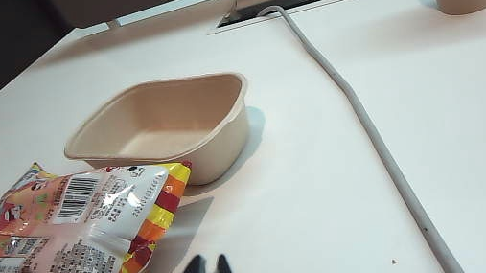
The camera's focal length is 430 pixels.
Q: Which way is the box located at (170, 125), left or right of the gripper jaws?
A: left
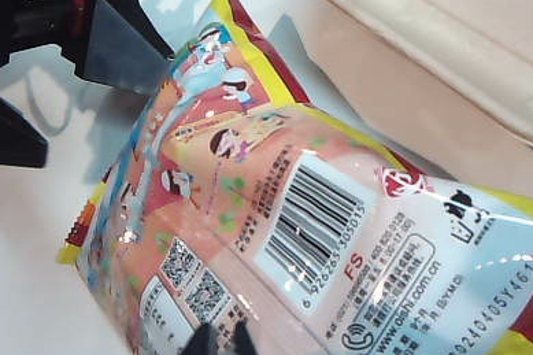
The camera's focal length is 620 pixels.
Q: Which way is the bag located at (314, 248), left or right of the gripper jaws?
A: right
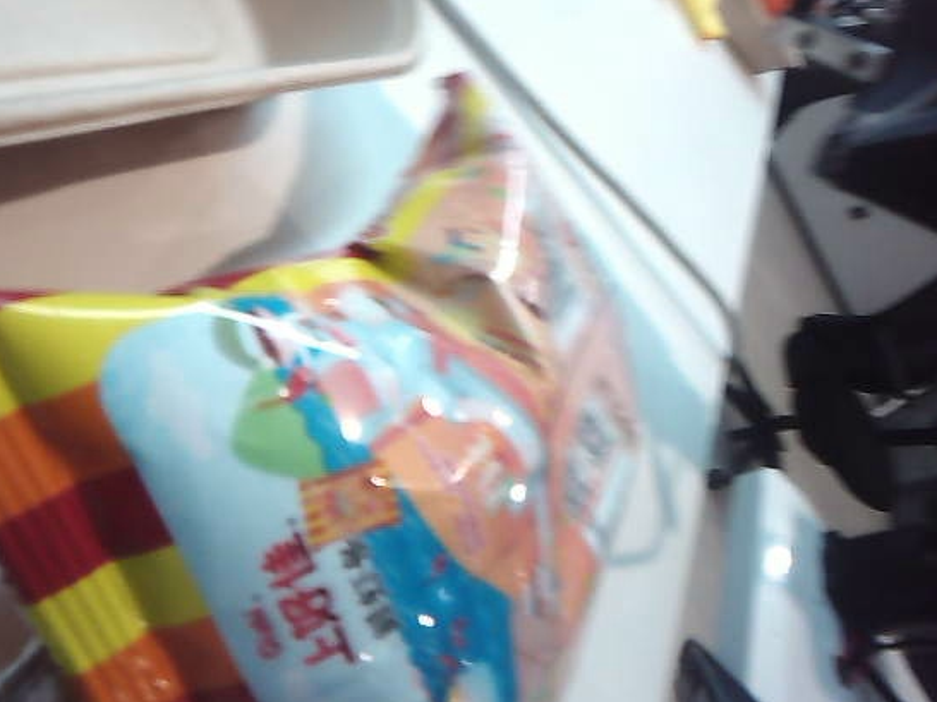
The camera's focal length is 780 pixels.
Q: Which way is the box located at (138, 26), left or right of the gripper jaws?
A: left
